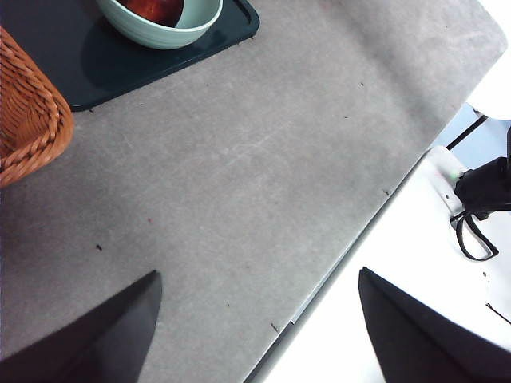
Prompt: How far should the end effector advance along its axis to be level with the bowl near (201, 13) (cm)? Roughly is fine. Leave out the unit.
Response: 30

Prompt: Give the distance from the end effector fingertips to the red apple. (in cm) Roughly is fine. Leave out the unit.
Response: 31

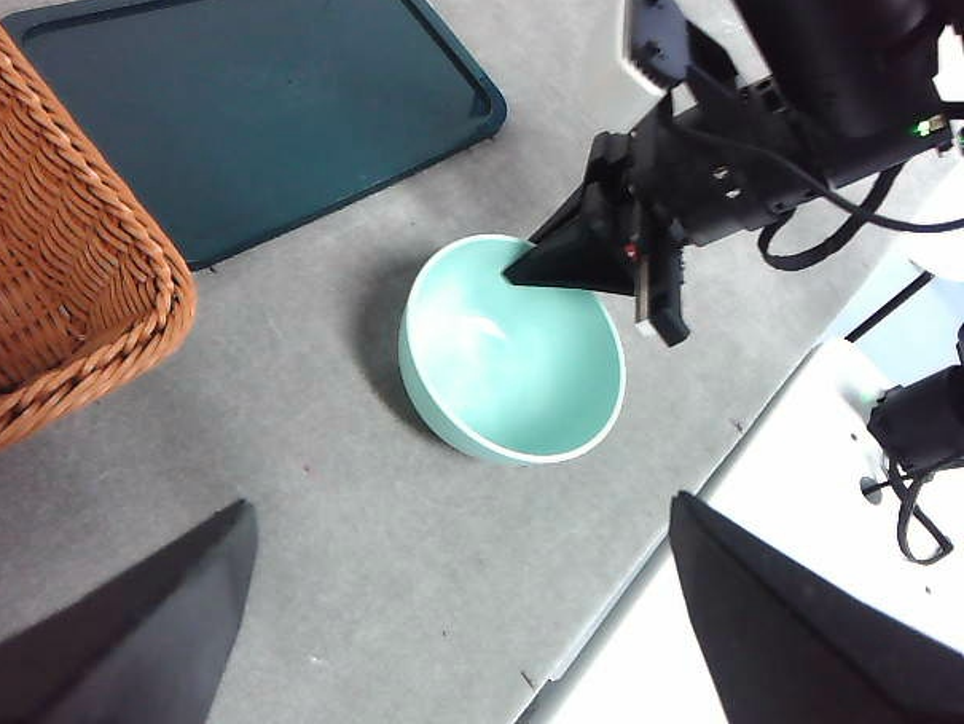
Prompt: How far should the end effector advance along its axis to be level with the wicker basket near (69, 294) (cm)? Roughly is fine. Leave out the unit.
Response: 19

